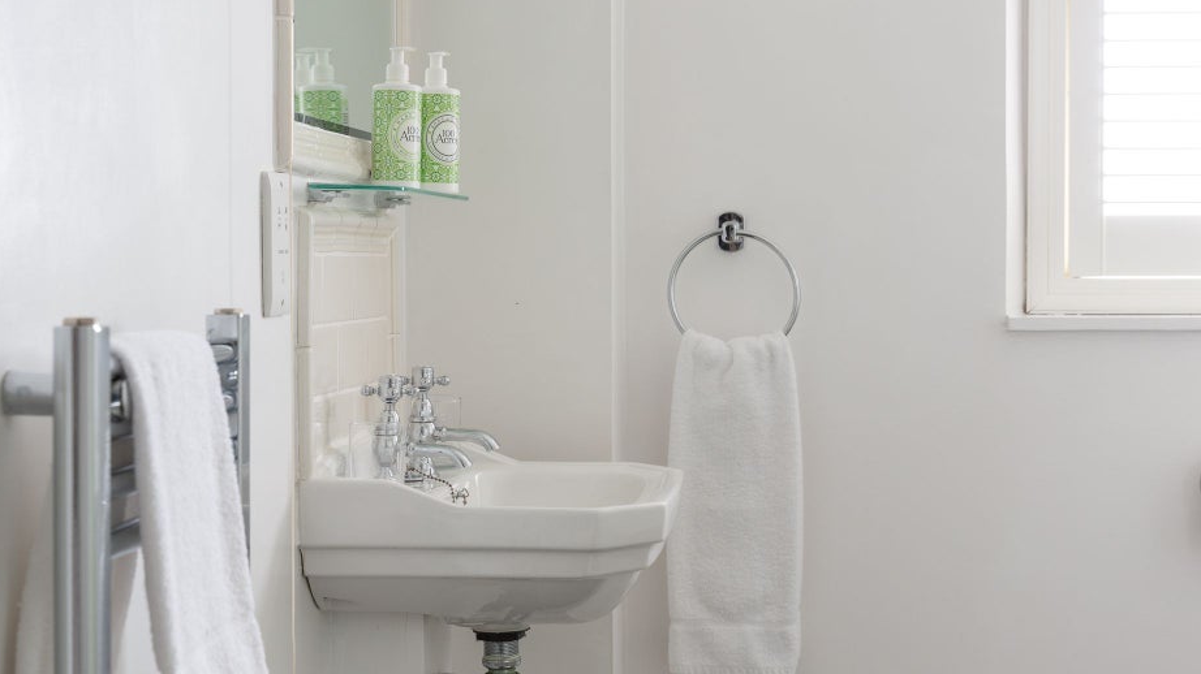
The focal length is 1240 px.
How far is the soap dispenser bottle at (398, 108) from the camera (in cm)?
168.8
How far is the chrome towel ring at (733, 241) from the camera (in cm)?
219.3
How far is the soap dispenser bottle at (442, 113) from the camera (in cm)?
174.3
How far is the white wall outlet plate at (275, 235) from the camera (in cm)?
129.7
